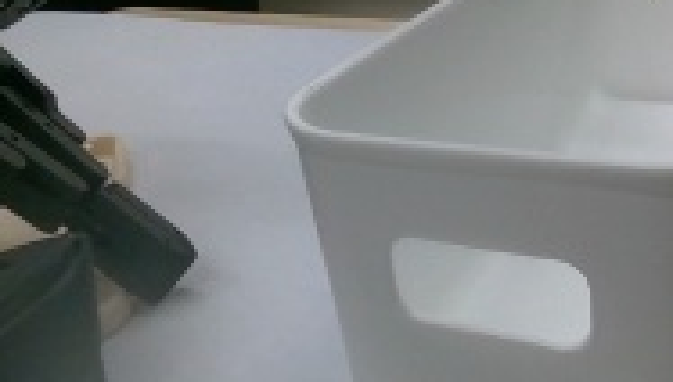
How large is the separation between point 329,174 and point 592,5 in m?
0.257

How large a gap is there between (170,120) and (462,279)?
0.239m

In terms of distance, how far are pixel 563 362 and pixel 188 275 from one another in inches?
7.10

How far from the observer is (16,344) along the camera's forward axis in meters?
0.077

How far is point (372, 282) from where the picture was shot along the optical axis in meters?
0.168

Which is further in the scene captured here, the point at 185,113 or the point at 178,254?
the point at 185,113

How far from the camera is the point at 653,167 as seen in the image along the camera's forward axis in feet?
0.401

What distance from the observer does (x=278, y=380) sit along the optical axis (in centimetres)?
23.9

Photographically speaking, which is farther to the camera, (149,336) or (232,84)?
(232,84)

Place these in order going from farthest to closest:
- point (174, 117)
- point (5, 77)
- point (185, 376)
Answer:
point (174, 117), point (5, 77), point (185, 376)

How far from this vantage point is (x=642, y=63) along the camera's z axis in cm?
37.8

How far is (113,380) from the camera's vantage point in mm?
250

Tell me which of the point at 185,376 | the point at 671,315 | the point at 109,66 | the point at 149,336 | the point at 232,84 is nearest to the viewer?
the point at 671,315

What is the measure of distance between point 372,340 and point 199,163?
0.232 m

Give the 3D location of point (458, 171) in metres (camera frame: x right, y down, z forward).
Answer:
(0.022, -0.004, 0.140)

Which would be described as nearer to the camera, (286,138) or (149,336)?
(149,336)

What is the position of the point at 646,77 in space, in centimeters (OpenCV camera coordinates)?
(15.5, -5.7, 37.9)

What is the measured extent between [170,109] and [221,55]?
3.80 inches

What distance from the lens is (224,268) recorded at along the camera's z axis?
301 mm

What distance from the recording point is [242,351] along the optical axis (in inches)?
10.00

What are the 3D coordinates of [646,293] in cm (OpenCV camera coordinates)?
(5.5, 1.8, 13.4)

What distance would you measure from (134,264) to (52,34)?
1.480 feet

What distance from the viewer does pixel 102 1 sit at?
1.736 m
